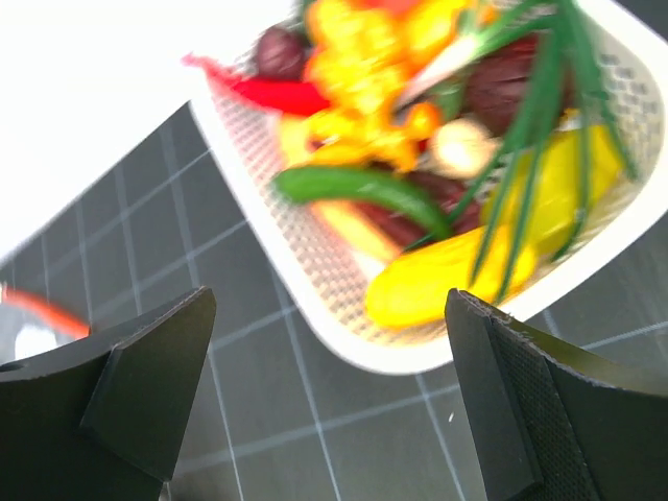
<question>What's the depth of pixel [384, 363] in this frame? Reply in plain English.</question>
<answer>Measured from the camera, pixel [384, 363] is 9.6 inches away.</answer>
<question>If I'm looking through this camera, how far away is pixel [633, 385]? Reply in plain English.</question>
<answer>Pixel [633, 385] sits 2.6 inches from the camera.</answer>
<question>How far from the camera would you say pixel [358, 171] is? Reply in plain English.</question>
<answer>Pixel [358, 171] is at a depth of 11.8 inches.</answer>
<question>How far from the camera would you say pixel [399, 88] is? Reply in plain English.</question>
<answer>From the viewpoint of this photo, pixel [399, 88] is 11.1 inches away.</answer>
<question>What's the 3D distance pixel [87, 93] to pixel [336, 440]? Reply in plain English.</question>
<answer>Pixel [336, 440] lies at a distance from pixel [87, 93] of about 18.6 inches.</answer>
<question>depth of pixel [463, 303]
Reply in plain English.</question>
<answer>The distance from the camera to pixel [463, 303] is 5.2 inches.</answer>
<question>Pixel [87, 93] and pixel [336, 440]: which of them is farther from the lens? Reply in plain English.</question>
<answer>Of pixel [87, 93] and pixel [336, 440], the one with the larger depth is pixel [87, 93].</answer>
